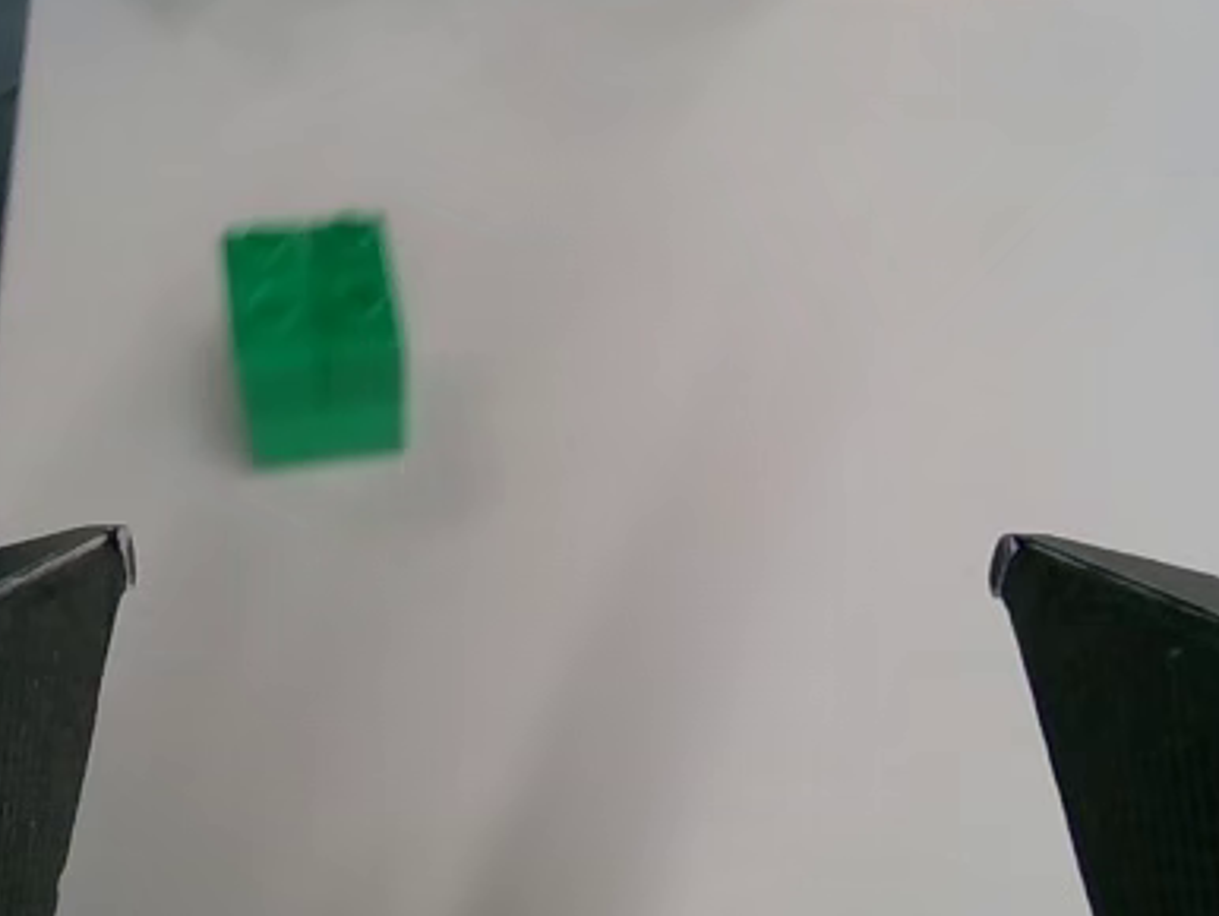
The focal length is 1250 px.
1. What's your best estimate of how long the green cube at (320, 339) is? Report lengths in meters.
About 0.044 meters.
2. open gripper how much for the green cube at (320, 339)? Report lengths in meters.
About 0.029 meters.
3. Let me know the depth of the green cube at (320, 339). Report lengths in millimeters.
About 212 millimeters.
